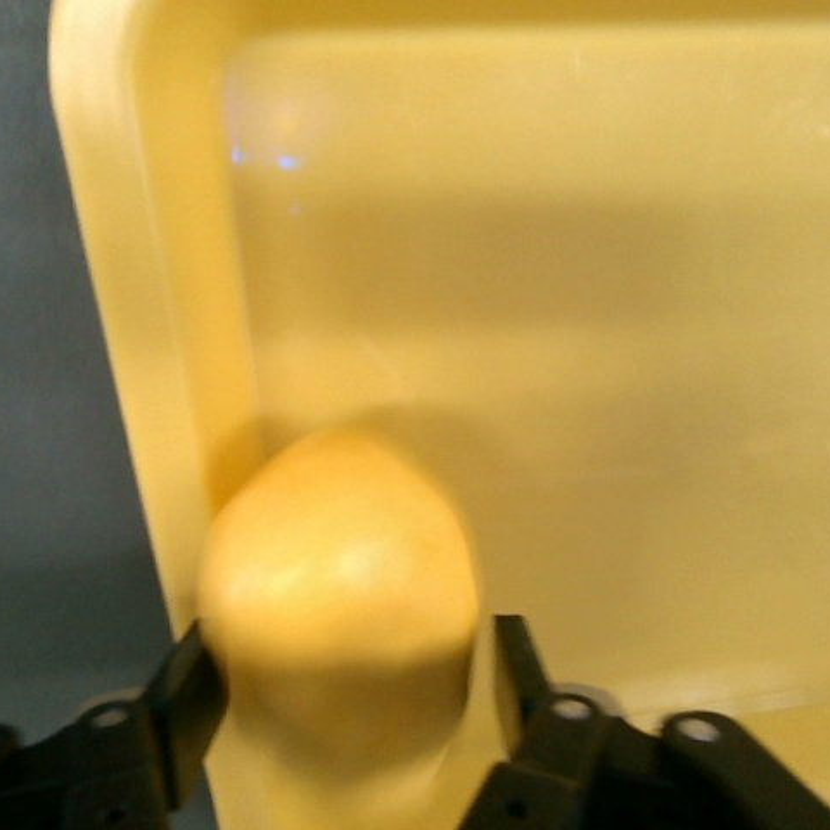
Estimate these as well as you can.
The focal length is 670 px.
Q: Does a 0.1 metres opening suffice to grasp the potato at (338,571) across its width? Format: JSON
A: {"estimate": true}
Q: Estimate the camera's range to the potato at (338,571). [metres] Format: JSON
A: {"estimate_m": 0.131}
